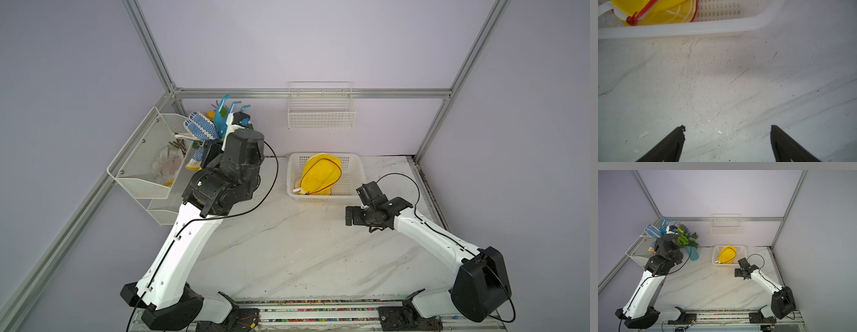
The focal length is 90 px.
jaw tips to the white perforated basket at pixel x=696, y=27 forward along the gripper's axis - 6cm
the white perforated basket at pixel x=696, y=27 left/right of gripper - left
